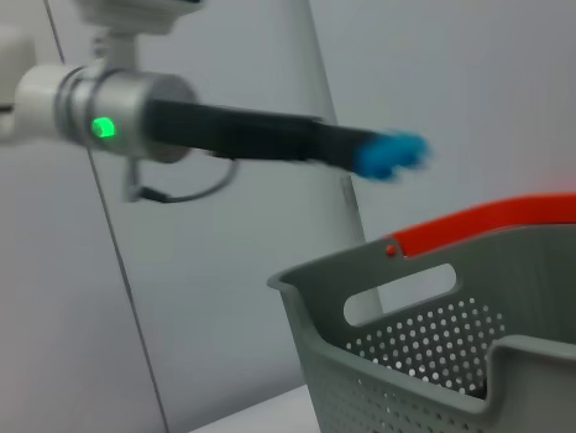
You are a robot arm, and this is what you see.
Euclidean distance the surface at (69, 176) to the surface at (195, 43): 21.0 centimeters
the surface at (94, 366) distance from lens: 83.6 centimeters
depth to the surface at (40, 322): 80.9 centimeters
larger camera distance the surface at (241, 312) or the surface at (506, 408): the surface at (241, 312)
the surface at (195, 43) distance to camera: 86.2 centimeters
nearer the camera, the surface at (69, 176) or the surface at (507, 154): the surface at (507, 154)
